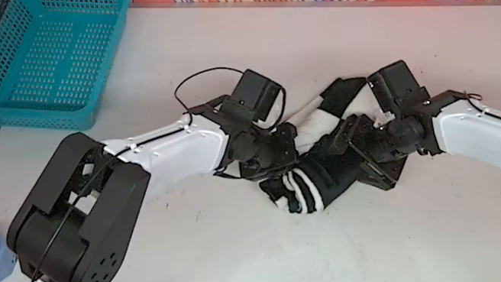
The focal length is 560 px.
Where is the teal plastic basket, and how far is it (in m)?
(48, 62), 1.129 m
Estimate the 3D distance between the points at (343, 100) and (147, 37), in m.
0.487
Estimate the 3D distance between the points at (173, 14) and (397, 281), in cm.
72.5
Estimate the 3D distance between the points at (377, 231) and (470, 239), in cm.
15.2
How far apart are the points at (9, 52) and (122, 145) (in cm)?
66.5
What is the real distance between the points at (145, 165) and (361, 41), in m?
0.778
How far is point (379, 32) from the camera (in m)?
1.225
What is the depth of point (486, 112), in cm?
65.4
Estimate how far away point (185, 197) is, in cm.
94.3
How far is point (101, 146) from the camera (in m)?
0.541
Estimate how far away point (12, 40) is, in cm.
111.5
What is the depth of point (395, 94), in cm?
78.4
